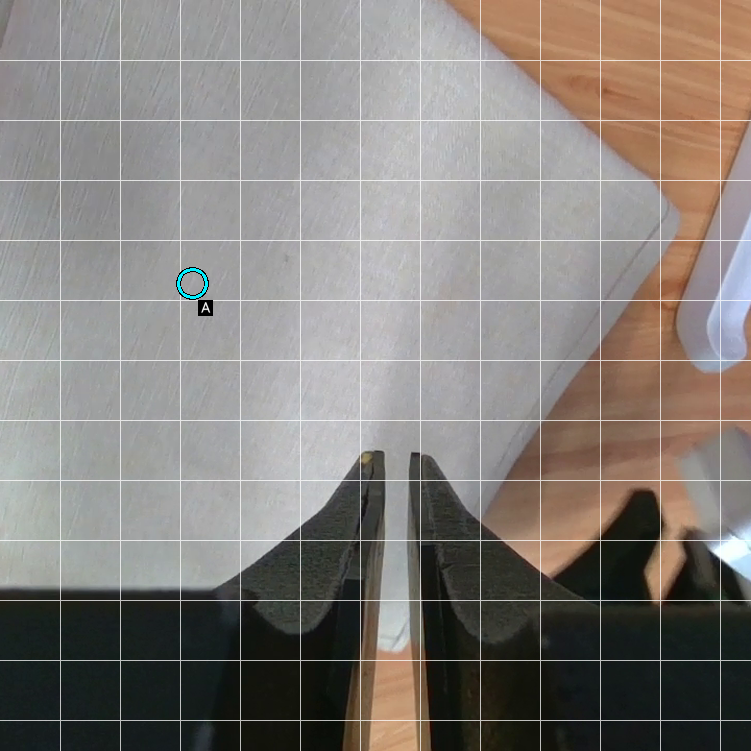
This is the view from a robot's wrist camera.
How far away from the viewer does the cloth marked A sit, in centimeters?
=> I'd say 21.8cm.
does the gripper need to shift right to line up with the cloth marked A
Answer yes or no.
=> No
